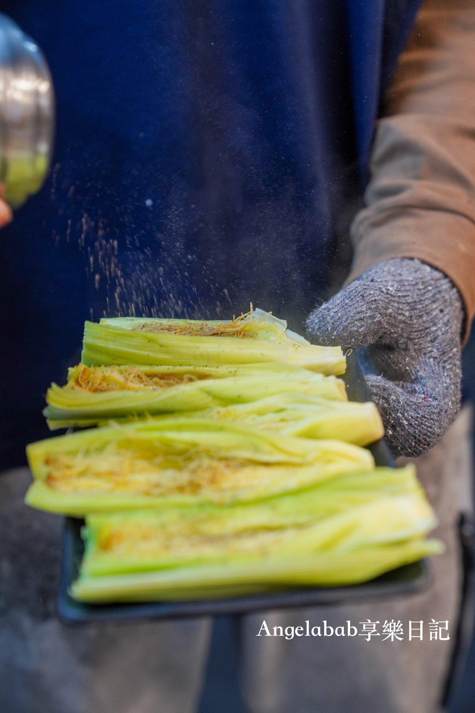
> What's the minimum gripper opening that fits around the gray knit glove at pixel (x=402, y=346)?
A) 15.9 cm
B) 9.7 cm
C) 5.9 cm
B)
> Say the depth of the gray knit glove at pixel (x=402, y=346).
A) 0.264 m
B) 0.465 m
B)
